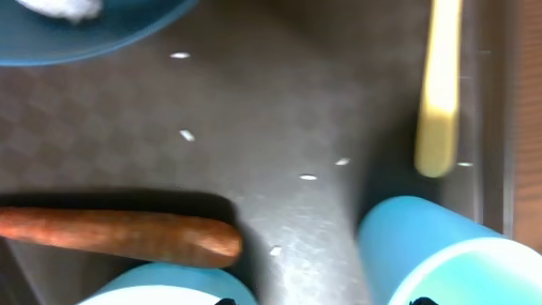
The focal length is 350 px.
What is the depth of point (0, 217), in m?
0.17
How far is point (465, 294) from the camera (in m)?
0.18
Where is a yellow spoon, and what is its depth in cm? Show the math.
Location: (439, 108)
Endpoints: (423, 87), (458, 89)
Size in pixels = sqrt((458 - 423)^2 + (89 - 87)^2) = 35 px
Actual size: about 2.0 cm
Depth = focal length * actual size / size in pixels = 350 * 2.0 / 35 = 20.0 cm
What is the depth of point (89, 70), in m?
0.17
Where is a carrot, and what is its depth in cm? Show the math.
Location: (194, 241)
Endpoints: (106, 253), (111, 211)
Size in pixels = sqrt((111 - 106)^2 + (253 - 211)^2) = 42 px
Actual size: about 2.1 cm
Depth = focal length * actual size / size in pixels = 350 * 2.1 / 42 = 17.5 cm
